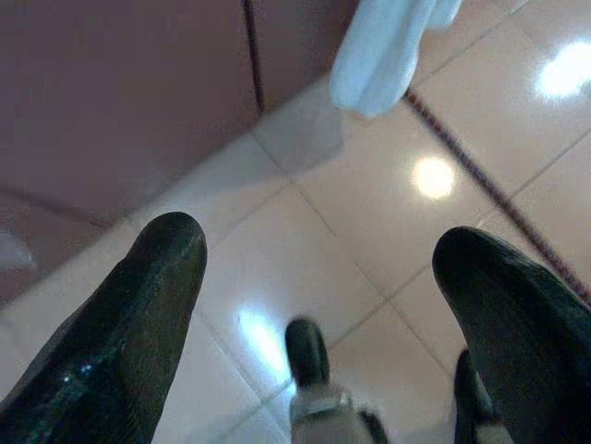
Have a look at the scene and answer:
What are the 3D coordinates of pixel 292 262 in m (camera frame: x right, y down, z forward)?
(-0.009, 0.084, 0.724)

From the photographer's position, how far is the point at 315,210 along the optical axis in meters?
0.74

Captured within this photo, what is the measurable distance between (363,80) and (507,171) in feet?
1.17

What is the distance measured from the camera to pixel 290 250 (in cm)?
72.8

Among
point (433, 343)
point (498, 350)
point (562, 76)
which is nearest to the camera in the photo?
point (498, 350)

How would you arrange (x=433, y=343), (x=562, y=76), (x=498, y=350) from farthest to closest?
(x=562, y=76), (x=433, y=343), (x=498, y=350)

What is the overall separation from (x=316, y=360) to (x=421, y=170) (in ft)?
1.38

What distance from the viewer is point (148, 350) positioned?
6.6 centimetres

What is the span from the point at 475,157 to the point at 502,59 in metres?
0.23

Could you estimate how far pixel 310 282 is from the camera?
2.351 ft

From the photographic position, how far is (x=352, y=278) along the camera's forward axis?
71.4 cm

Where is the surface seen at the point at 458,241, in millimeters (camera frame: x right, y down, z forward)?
(41, 6, 94)

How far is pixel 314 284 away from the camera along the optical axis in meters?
0.72

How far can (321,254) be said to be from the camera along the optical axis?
0.72 m

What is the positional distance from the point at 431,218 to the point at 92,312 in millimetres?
735

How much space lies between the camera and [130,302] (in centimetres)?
6.4

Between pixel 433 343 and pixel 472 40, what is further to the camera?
pixel 472 40

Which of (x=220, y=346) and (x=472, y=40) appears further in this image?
(x=472, y=40)

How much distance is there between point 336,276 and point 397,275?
117mm

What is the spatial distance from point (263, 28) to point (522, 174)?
0.58m

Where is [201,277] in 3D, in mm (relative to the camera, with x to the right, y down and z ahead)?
(-26, 16, 101)

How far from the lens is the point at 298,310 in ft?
2.32

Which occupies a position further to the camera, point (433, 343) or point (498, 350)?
point (433, 343)
